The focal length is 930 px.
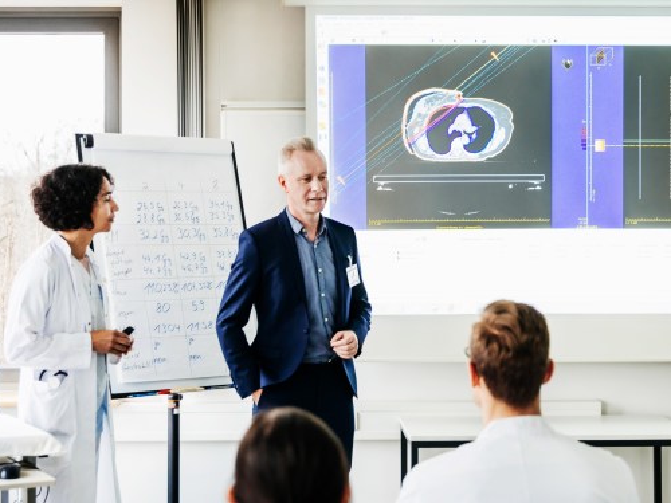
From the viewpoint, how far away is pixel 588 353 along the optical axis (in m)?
4.14

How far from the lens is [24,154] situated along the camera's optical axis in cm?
439

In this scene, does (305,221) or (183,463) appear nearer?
(305,221)

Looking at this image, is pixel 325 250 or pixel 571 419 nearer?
pixel 325 250

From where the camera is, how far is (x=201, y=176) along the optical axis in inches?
147

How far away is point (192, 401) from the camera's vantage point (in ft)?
13.7

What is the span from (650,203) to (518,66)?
0.86 m

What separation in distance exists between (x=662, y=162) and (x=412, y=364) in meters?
1.45

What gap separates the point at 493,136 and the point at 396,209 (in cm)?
55

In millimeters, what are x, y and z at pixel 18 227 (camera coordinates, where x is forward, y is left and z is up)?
(4375, 1486, 113)

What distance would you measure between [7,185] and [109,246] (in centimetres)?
121

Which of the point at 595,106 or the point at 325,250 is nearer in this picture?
the point at 325,250

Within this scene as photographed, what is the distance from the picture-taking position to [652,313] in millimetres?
4162

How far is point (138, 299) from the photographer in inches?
137

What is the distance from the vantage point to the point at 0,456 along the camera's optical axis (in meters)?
2.94

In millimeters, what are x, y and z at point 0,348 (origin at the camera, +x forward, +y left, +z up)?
(4352, 1559, -450)

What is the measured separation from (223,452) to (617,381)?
1827 millimetres

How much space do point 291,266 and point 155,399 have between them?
1614 millimetres

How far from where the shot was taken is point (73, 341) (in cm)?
299

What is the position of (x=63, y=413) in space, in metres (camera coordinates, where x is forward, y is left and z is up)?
(3.00, 0.87, -0.52)

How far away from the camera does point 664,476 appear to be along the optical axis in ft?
14.1
